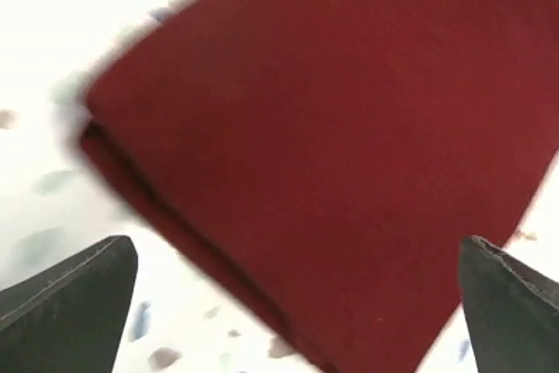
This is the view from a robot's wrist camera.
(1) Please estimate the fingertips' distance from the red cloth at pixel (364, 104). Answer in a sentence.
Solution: The separation between the fingertips and the red cloth at pixel (364, 104) measures 144 mm.
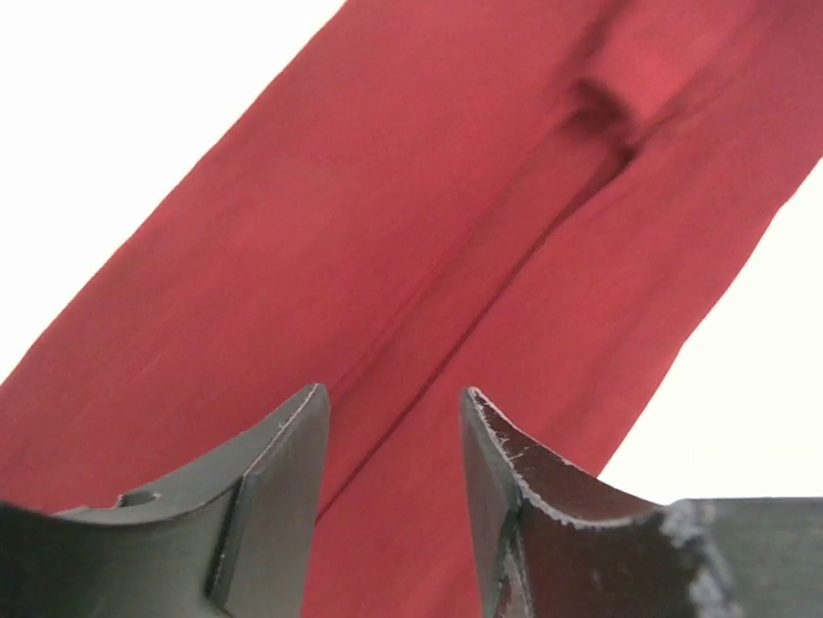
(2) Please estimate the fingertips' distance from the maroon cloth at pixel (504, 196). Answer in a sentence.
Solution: The separation between the fingertips and the maroon cloth at pixel (504, 196) measures 146 mm.
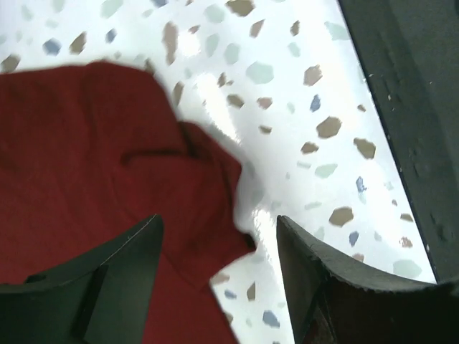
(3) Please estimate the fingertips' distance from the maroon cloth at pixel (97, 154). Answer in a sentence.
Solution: The separation between the fingertips and the maroon cloth at pixel (97, 154) measures 151 mm.
